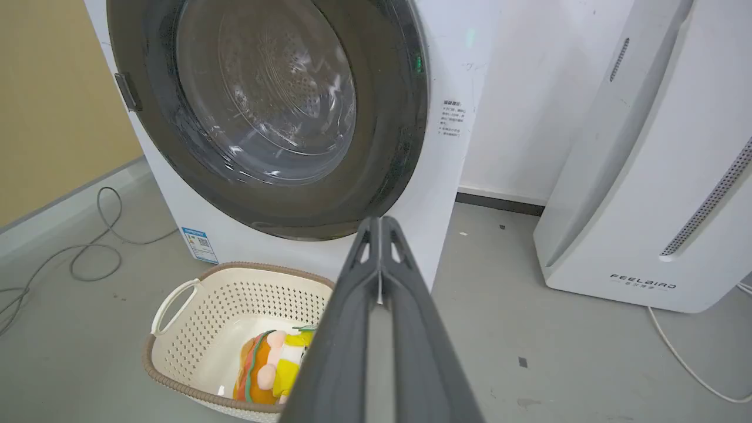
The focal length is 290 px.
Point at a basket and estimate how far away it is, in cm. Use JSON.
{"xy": [251, 298], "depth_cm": 62.3}
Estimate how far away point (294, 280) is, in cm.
57.7
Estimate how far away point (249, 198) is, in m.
0.505
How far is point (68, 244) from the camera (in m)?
0.823
